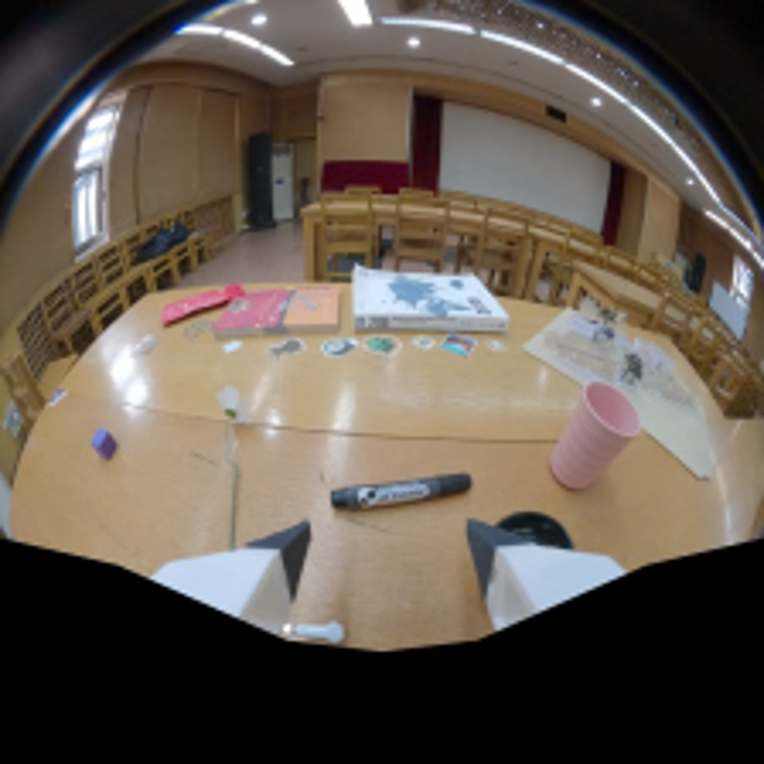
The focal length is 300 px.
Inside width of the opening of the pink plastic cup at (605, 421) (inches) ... 3 in
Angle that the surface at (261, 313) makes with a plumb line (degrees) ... 89°
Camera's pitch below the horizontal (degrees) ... 40°
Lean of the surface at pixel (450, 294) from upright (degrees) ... 89°
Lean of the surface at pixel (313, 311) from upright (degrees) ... 88°
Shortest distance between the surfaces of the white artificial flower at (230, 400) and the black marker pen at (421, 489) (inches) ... 6 in
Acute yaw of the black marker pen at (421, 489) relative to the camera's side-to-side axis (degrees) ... 10°
